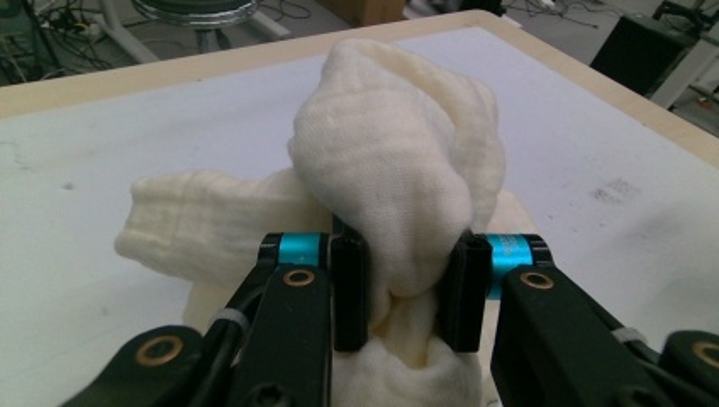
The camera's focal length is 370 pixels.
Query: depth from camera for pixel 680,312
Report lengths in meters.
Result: The camera is 0.246 meters from pixel 680,312.
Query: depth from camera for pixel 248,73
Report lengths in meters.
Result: The camera is 0.362 meters from pixel 248,73.
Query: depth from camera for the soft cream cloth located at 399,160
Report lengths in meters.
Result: The camera is 0.088 meters from the soft cream cloth located at 399,160.
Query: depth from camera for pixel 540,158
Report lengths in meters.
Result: The camera is 0.339 meters from pixel 540,158.
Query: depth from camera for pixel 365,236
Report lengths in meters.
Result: The camera is 0.088 meters from pixel 365,236.
